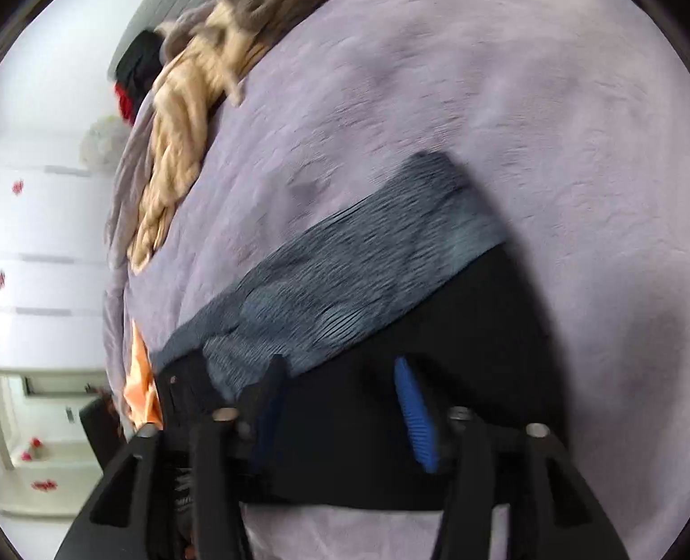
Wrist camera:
* **nearer to lens (the spot at pixel 178,92 / the spot at pixel 453,169):** The spot at pixel 453,169
* **depth at the spot at pixel 411,70:** 13.6cm
* **the spot at pixel 296,78 distance from lens:** 22.1cm
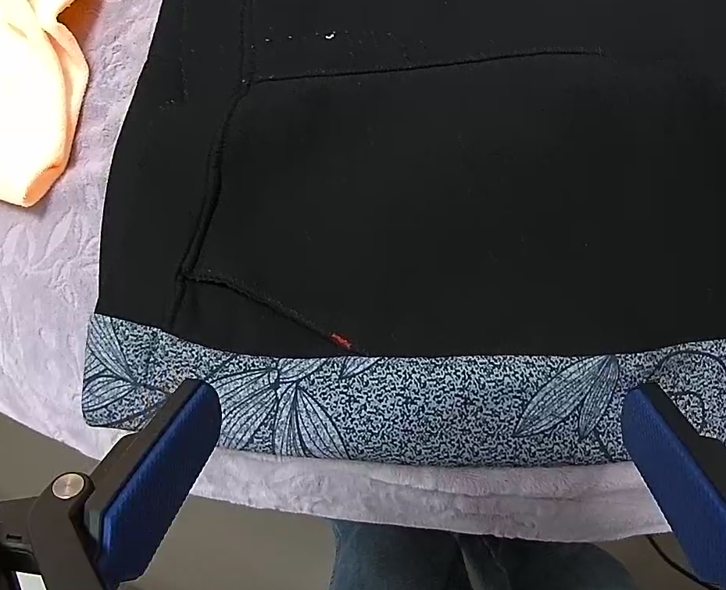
* **nearer to lens (the spot at pixel 691,525 / the spot at pixel 425,182):** The spot at pixel 691,525
* **depth at the spot at pixel 504,112:** 20.5cm
* **the spot at pixel 258,74 distance from lens:** 23.4cm
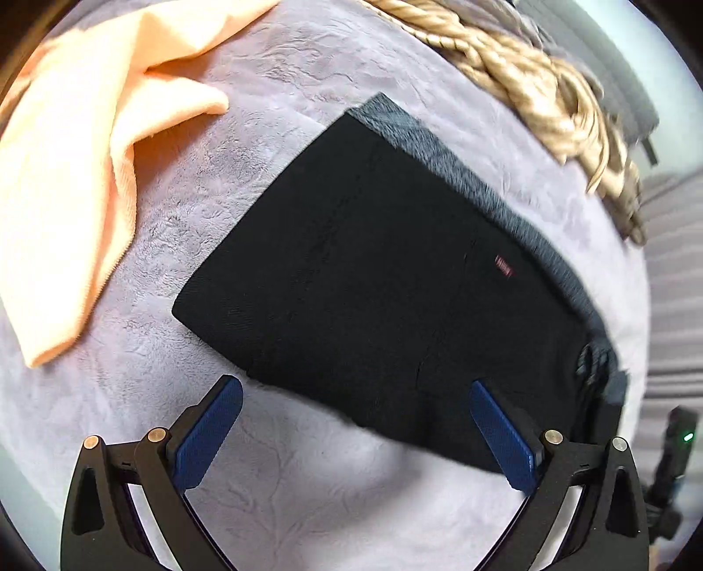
* **depth at the spot at pixel 247,514:** 14.5cm
* **the spot at pixel 191,237 distance from lens:** 16.4cm
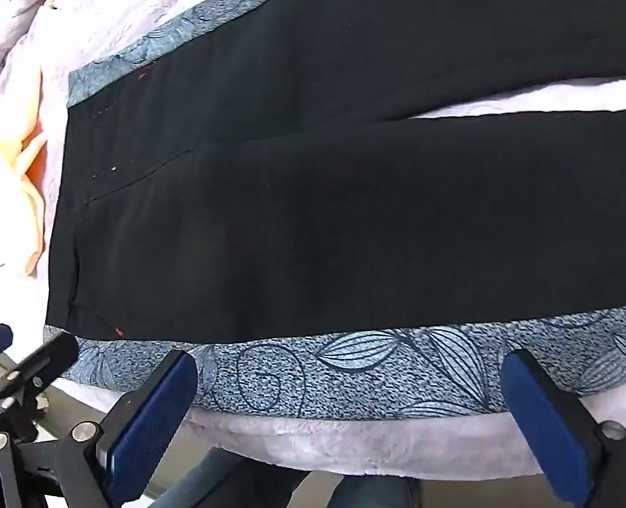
* **depth at the spot at pixel 498,374:** 18.4cm
* **the spot at pixel 300,73 distance from lens:** 26.4cm
